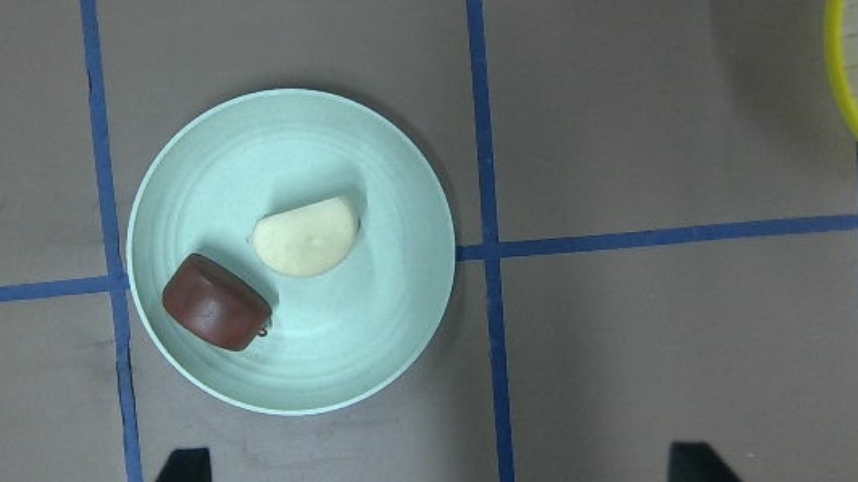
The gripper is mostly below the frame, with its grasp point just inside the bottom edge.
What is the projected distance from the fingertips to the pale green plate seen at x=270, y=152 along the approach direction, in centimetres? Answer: 32.1 cm
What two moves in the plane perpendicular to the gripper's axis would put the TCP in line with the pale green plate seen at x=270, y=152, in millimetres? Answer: left 81 mm; up 52 mm
